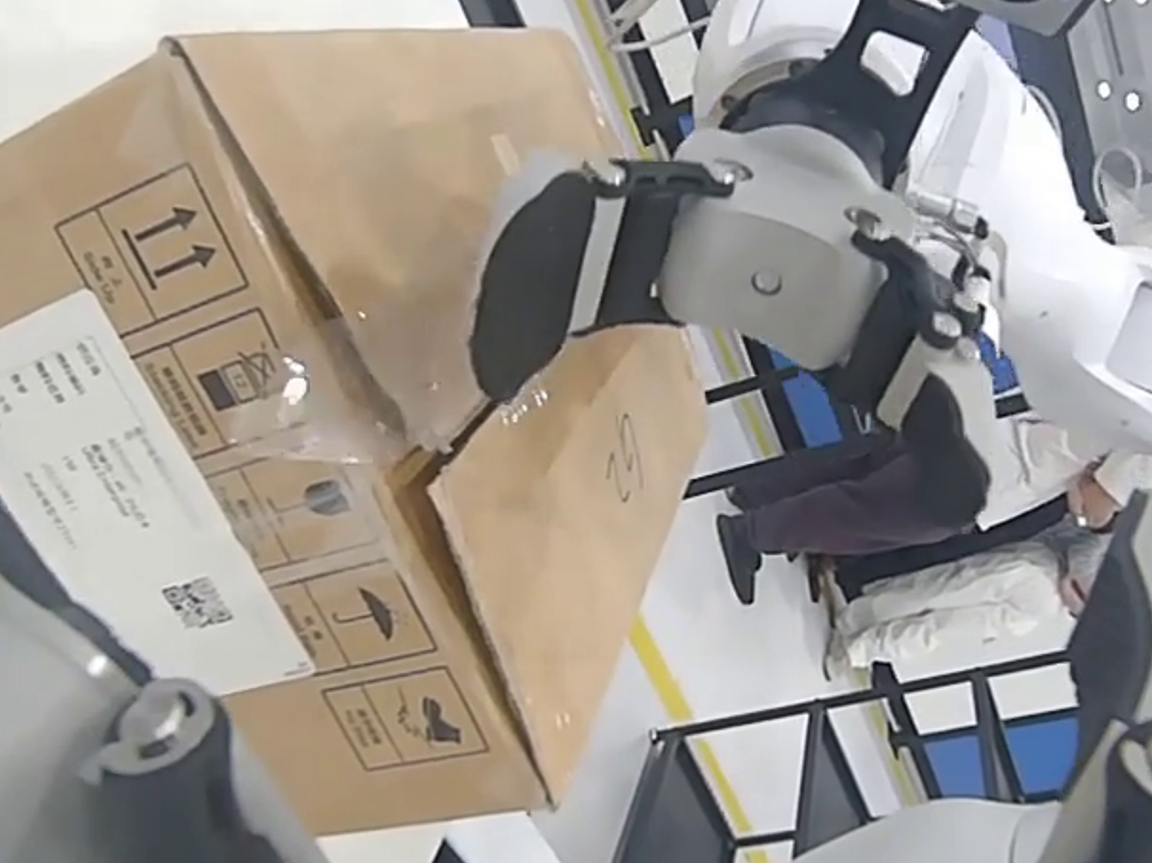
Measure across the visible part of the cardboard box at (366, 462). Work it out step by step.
Real span ≈ 23.2 cm
Edge pixels: (128, 72), (565, 788)
Span in pixels = sqrt((565 - 128)^2 + (788 - 72)^2) = 839 px
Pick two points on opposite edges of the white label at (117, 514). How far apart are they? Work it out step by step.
Real span ≈ 12.6 cm
Edge pixels: (5, 328), (224, 693)
Span in pixels = sqrt((224 - 5)^2 + (693 - 328)^2) = 426 px
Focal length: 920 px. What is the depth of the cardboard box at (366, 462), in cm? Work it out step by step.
Depth = focal length * real span / span in pixels = 920 * 23.2 / 839 = 25.4 cm
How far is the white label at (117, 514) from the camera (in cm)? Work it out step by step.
Depth = focal length * real span / span in pixels = 920 * 12.6 / 426 = 27.2 cm
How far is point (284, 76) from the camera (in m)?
0.239
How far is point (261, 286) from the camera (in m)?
0.229
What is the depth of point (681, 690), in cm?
227.7
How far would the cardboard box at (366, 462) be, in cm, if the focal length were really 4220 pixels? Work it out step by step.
Depth = focal length * real span / span in pixels = 4220 * 23.2 / 839 = 116.7 cm
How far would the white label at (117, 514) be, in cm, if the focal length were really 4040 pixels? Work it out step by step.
Depth = focal length * real span / span in pixels = 4040 * 12.6 / 426 = 119.5 cm
